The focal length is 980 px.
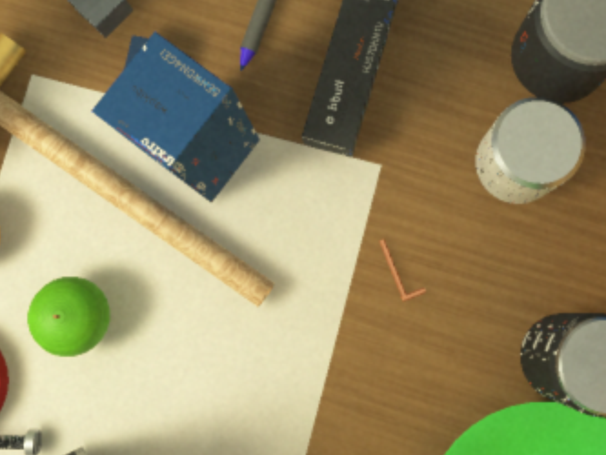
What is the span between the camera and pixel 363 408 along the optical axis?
2.807 feet

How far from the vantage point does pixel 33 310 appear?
32.39 inches

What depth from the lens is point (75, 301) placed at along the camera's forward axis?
81.7cm

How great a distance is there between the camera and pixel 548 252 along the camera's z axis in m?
0.858

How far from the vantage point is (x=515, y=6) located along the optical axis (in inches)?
34.61

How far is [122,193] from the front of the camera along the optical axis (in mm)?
856

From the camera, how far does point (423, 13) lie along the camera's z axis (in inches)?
34.76

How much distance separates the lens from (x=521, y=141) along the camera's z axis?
75.8 cm

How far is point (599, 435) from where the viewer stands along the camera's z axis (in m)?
0.827
